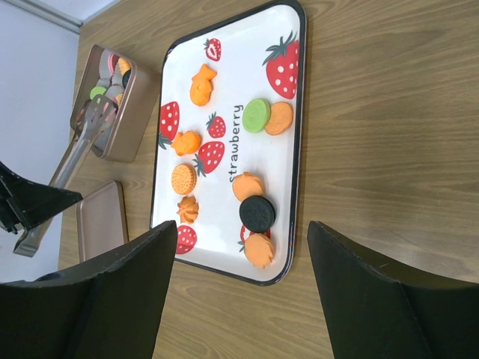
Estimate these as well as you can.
What would the camera-frame (x right, y down, z forward) coordinates of the round orange biscuit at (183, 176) be, in m, if you shifted the origin to the gripper's fingertips? Answer: -0.089, -0.025, 0.300
